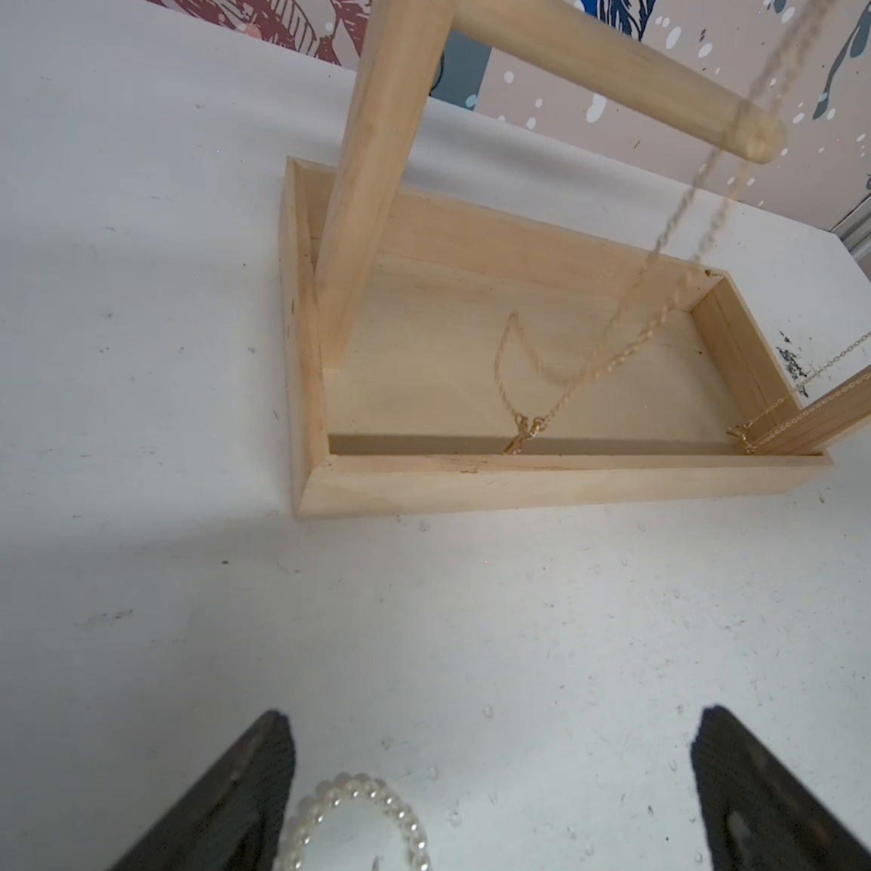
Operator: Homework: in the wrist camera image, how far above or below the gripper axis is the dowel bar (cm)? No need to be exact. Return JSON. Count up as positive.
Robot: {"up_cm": 11}
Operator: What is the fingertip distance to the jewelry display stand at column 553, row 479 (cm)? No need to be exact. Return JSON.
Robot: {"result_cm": 13}
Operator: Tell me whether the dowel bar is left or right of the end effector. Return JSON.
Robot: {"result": "right"}
